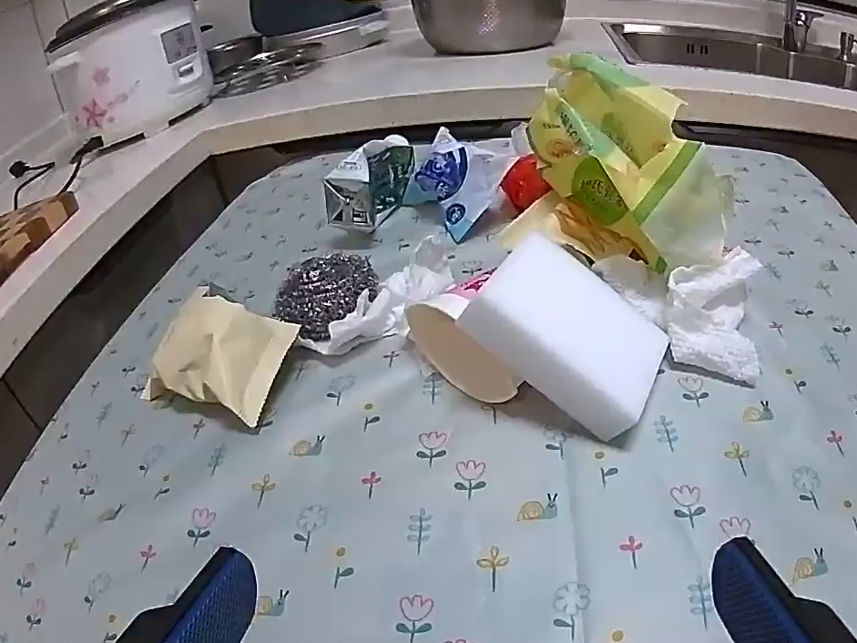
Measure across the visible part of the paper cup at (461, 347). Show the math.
True size ≈ 6.3 cm
Endpoints: (445, 291), (477, 400)
Size in the image = √((477 - 445)² + (400 - 291)²) = 114 px
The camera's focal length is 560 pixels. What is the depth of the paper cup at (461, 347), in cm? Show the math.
Distance from the camera = focal length · true size / size in the image = 560 · 6.3 / 114 = 30.9 cm
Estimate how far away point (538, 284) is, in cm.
27.5
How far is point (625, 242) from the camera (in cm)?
37.0
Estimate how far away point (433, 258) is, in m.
0.379
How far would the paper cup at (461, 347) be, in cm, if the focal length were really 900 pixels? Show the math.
Distance from the camera = focal length · true size / size in the image = 900 · 6.3 / 114 = 49.7 cm
